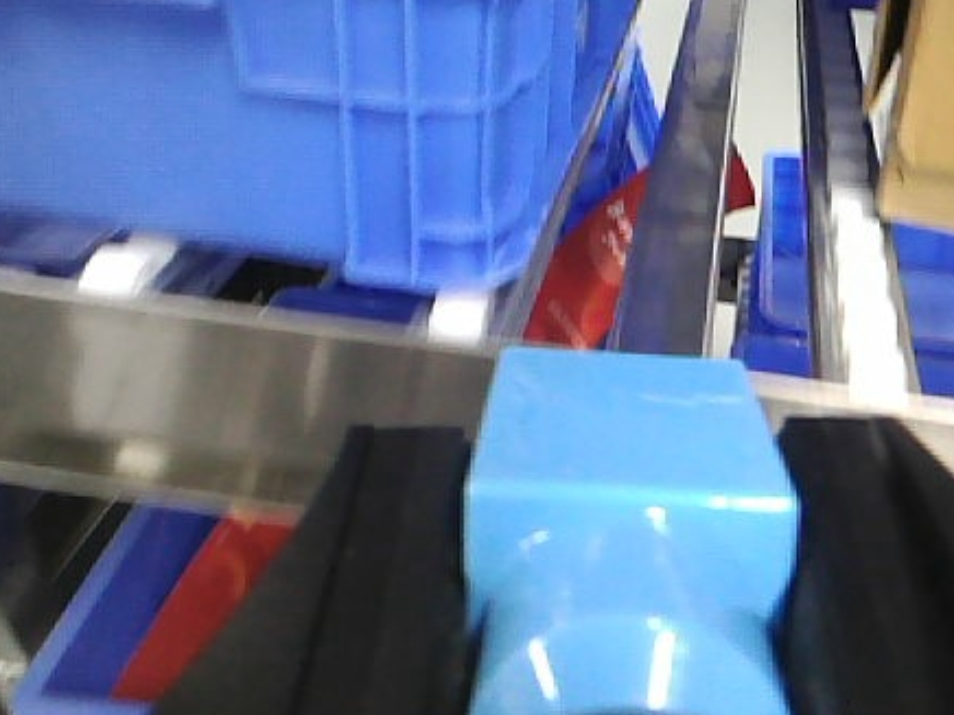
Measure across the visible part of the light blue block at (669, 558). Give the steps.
True span: about 2.7 cm
Edges: (464, 556), (794, 560)
Span in the image = sqrt((794 - 464)^2 + (560 - 556)^2) = 330 px
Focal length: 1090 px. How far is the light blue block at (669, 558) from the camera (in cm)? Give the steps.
Depth = focal length * true span / span in the image = 1090 * 2.7 / 330 = 8.9 cm
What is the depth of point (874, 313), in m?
0.447
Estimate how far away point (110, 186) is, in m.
0.441
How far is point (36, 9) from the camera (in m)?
0.404
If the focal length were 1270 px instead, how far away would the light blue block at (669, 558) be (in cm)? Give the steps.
Depth = focal length * true span / span in the image = 1270 * 2.7 / 330 = 10.4 cm
